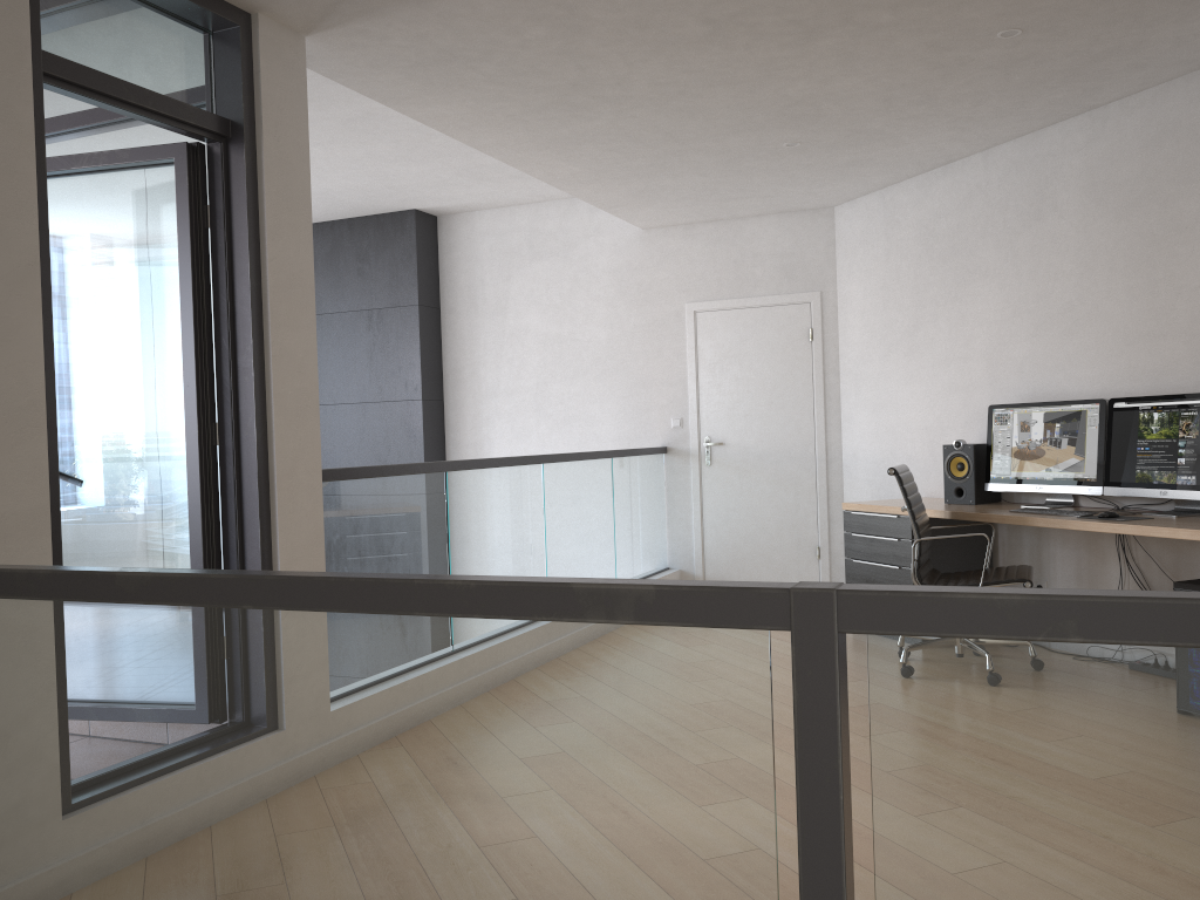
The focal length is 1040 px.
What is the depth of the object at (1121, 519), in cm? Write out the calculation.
Edge pixels: (1076, 518), (1155, 518)
True span ≈ 34.6 cm
Span in the image = 1155 - 1076 = 79 px
Depth = focal length · true span / span in the image = 1040 · 34.6 / 79 = 455.5 cm
